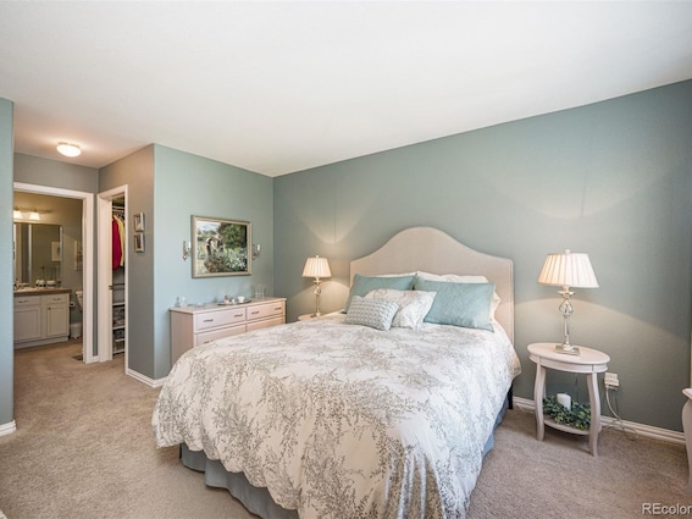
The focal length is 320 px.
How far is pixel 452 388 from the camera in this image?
157cm

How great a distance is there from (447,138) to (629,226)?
5.66 ft

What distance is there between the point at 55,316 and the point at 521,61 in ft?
22.6

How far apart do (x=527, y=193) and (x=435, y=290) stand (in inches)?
47.5

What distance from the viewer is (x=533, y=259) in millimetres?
2946

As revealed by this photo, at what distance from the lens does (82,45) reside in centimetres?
183

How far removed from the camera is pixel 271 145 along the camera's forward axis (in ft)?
11.7

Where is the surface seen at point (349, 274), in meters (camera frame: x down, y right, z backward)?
(0.19, 0.03, -4.09)

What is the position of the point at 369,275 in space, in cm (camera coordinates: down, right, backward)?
(19, 26, -377)

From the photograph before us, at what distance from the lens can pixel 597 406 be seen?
7.24 ft

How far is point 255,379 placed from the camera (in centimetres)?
168

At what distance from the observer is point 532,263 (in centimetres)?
295

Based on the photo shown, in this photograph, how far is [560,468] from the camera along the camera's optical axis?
2.07 metres

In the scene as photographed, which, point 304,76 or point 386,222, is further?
point 386,222

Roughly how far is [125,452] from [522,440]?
282 cm

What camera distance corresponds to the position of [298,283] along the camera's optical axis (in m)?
4.61

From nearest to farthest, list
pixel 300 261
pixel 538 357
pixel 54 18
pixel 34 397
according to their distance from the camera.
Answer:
pixel 54 18, pixel 538 357, pixel 34 397, pixel 300 261

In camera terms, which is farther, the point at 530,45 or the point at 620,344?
the point at 620,344

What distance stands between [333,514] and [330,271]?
304 cm

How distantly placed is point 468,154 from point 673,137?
143 centimetres

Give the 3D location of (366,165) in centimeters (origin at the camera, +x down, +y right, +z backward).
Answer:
(-116, 24, -398)

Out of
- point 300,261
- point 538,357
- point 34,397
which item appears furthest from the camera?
point 300,261

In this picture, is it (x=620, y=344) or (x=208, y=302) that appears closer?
(x=620, y=344)
